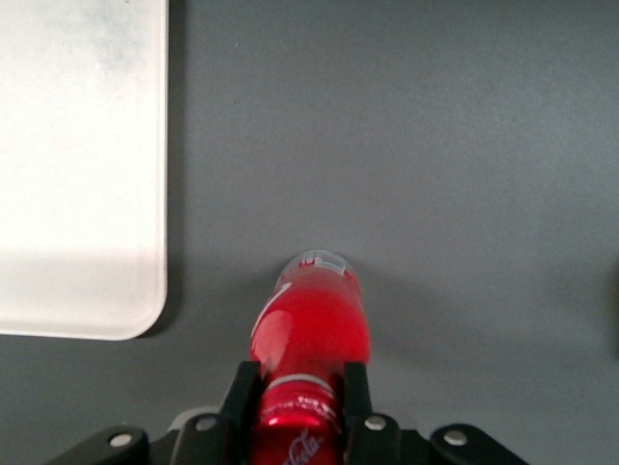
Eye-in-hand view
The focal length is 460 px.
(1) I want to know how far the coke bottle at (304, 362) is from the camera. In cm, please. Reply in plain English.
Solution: Looking through the camera, the coke bottle at (304, 362) is about 15.0 centimeters away.
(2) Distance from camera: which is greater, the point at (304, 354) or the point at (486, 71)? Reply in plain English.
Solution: Of the point at (304, 354) and the point at (486, 71), the more remote from the camera is the point at (486, 71).
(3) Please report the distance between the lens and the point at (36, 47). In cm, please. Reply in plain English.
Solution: The point at (36, 47) has a depth from the camera of 29.6 centimeters.
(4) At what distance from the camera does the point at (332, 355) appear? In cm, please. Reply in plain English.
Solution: The point at (332, 355) sits 15.9 centimeters from the camera.
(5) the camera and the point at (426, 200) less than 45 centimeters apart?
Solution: Yep
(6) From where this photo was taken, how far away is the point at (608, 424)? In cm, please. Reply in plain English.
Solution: The depth of the point at (608, 424) is 30.5 centimeters.
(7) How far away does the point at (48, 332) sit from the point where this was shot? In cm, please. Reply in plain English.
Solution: The point at (48, 332) is at a depth of 31.5 centimeters.
